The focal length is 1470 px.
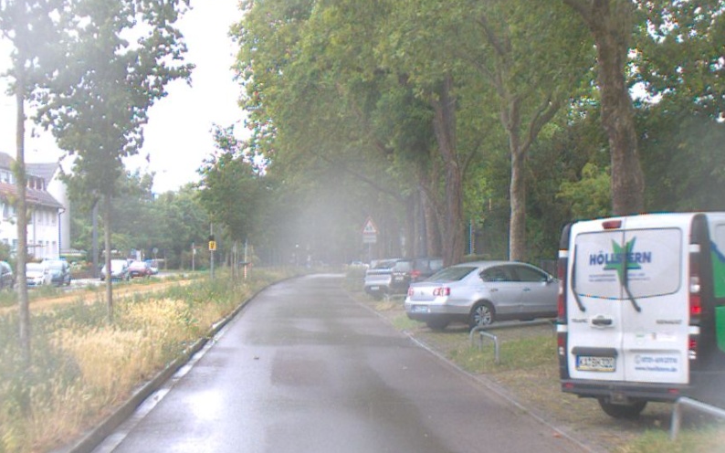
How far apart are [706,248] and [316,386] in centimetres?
622

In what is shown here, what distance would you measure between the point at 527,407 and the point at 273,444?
441 cm

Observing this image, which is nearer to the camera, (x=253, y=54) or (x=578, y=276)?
(x=578, y=276)

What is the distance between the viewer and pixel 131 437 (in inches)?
496

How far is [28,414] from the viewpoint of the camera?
477 inches

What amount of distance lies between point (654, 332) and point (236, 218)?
51.4m

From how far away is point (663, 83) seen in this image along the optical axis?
3536 centimetres

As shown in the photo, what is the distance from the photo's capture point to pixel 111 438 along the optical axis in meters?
12.6

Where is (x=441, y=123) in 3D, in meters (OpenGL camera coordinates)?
(2.61, 3.26, -49.35)

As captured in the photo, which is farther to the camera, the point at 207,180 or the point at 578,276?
the point at 207,180

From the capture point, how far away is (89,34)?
69.3ft

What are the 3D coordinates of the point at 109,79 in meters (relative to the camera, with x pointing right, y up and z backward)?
(-3.62, 2.00, -21.02)

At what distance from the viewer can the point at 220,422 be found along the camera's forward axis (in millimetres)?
13843

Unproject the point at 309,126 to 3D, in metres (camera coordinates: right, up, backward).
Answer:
(-2.21, 3.97, -61.56)

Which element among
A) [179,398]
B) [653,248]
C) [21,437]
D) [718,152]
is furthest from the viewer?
[718,152]

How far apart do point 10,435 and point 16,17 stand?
189 inches

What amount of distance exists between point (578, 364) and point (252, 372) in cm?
684

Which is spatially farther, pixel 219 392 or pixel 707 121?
pixel 707 121

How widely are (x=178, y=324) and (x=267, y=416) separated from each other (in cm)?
972

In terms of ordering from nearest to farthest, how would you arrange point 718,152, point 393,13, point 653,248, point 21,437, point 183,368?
point 21,437 < point 653,248 < point 183,368 < point 393,13 < point 718,152

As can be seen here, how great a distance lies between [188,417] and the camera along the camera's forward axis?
47.2 ft

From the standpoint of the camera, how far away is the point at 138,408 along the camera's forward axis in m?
15.1

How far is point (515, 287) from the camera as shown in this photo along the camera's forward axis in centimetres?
3343
